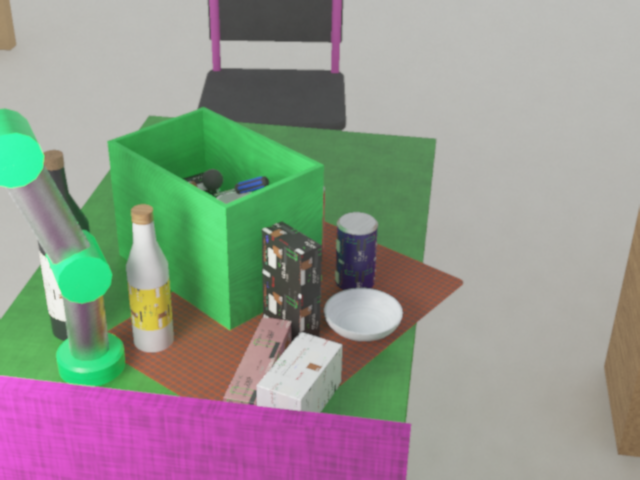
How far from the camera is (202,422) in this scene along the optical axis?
941mm

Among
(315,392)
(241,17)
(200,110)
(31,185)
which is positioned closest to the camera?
(31,185)

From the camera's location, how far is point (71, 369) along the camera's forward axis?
1.363 meters

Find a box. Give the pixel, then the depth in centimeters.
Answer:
[303, 376], 129.7 centimeters

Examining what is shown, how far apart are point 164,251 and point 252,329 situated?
0.199 meters

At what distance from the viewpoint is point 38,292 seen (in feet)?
5.177

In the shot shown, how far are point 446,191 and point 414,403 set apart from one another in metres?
1.133

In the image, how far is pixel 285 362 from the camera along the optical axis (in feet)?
4.336

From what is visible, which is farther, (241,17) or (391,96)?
(391,96)

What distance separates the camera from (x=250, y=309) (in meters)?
1.515

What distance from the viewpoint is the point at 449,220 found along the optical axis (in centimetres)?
320.4

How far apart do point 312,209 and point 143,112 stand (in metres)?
2.514

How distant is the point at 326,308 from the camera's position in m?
1.496

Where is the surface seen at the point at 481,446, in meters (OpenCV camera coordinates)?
(0.387, 0.495, 2.300)

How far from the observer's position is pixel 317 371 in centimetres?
130.7

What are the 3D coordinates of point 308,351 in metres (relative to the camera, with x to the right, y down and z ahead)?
(-0.016, 0.156, 1.343)

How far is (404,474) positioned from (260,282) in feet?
2.028

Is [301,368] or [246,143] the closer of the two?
[301,368]
